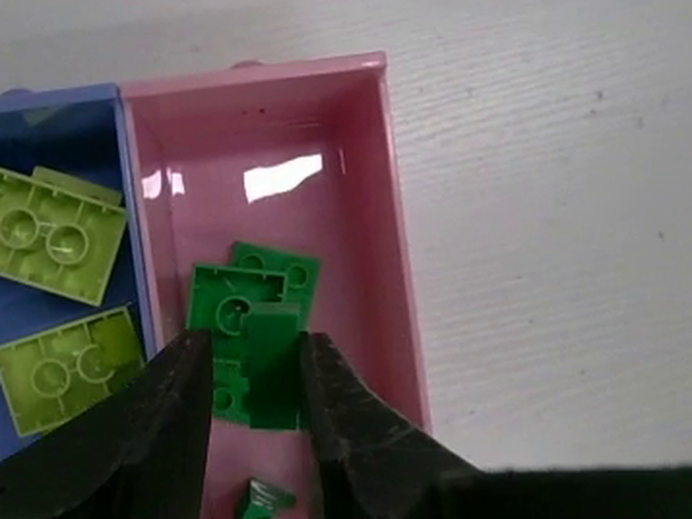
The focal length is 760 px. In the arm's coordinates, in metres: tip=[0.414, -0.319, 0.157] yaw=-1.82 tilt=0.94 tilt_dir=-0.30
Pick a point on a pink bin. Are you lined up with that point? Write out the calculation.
Pink bin: pixel (266, 155)
Spot straight below the gripper: (249, 346)
Error right in the image ≈ 0.010 m
Error up in the image ≈ 0.063 m
Image right, in the arm's axes = (cos(yaw), sin(yaw)) = (cos(-1.82), sin(-1.82)) = (-0.247, -0.969)
Image up, in the arm's axes = (-sin(yaw), cos(yaw)) = (0.969, -0.247)
Move = error right × image right + error up × image up = 0.010 × (-0.247, -0.969) + 0.063 × (0.969, -0.247) = (0.059, -0.025) m
Goal = tip + move = (0.414, -0.319) + (0.059, -0.025) = (0.473, -0.344) m
Length of the move = √(0.059² + (-0.025)²) = 0.064 m
Lined up (within 0.02 m)? 0.064 ≥ 0.02, so no
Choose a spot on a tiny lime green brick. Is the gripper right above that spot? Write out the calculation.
Tiny lime green brick: pixel (33, 233)
Spot straight below the gripper: (249, 346)
Error right in the image ≈ -0.066 m
Error up in the image ≈ 0.031 m
Image right, in the arm's axes = (cos(yaw), sin(yaw)) = (cos(-1.82), sin(-1.82)) = (-0.247, -0.969)
Image up, in the arm's axes = (-sin(yaw), cos(yaw)) = (0.969, -0.247)
Move = error right × image right + error up × image up = -0.066 × (-0.247, -0.969) + 0.031 × (0.969, -0.247) = (0.046, 0.056) m
Goal = tip + move = (0.414, -0.319) + (0.046, 0.056) = (0.460, -0.263) m
Length of the move = √(0.046² + 0.056²) = 0.072 m
Lined up (within 0.02 m)? 0.072 ≥ 0.02, so no
